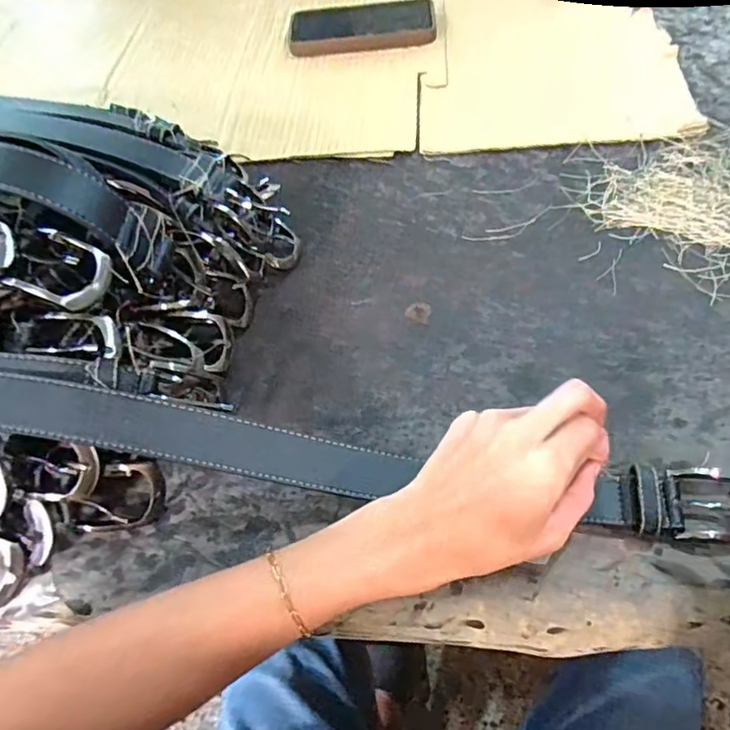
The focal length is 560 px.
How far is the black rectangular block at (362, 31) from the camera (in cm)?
64.9
